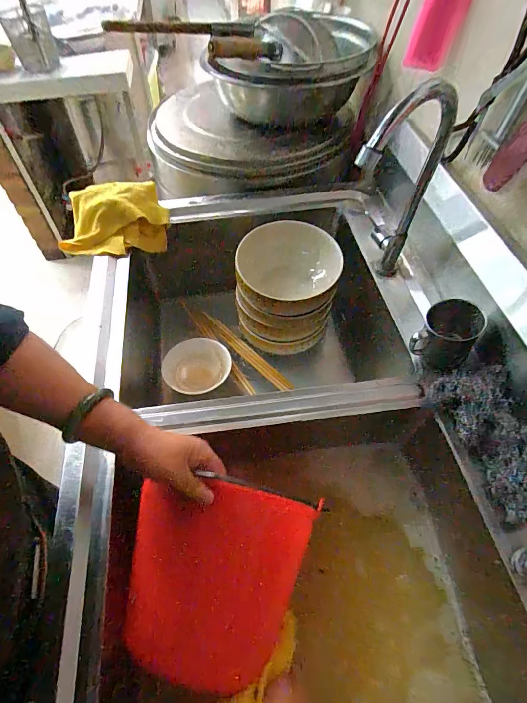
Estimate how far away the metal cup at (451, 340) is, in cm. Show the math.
Endpoints: (468, 301), (427, 370)
True size: about 11.5 cm
Apparent size = sqrt((468 - 427)^2 + (370 - 301)^2) = 80 px
Focal length: about 350 px
Depth = focal length * true size / apparent size = 350 * 11.5 / 80 = 50.3 cm
